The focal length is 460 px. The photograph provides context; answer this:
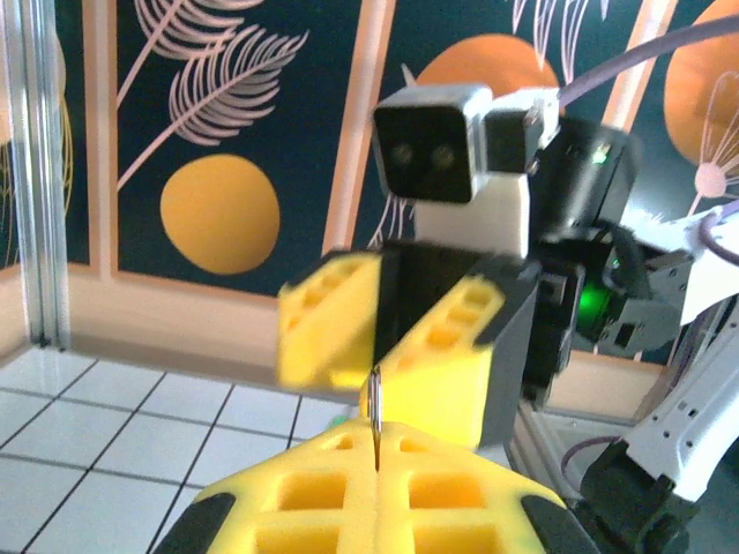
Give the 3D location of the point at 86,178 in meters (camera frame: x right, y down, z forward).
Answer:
(-0.408, -0.147, 0.656)

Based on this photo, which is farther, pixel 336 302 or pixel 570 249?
pixel 570 249

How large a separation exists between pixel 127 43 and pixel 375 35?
0.326 metres

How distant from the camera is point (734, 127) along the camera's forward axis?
62.8 cm

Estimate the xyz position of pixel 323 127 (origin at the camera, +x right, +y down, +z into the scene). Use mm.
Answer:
(-60, -211, 631)

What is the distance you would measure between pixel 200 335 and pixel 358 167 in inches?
14.55

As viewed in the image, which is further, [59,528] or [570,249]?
[59,528]

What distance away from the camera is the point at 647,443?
16.50 inches

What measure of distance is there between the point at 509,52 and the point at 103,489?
702 mm

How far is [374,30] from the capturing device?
58.7cm

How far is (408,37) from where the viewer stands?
59.0 cm

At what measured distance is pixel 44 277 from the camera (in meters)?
0.685

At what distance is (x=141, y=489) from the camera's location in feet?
1.554

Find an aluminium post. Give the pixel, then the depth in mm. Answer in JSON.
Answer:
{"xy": [35, 173], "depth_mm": 630}

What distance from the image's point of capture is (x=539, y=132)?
0.562 feet

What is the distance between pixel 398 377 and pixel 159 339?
0.712m

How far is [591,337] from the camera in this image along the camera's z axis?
0.869 feet

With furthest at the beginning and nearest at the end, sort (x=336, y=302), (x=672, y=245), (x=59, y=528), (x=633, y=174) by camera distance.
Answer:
(x=59, y=528)
(x=672, y=245)
(x=633, y=174)
(x=336, y=302)
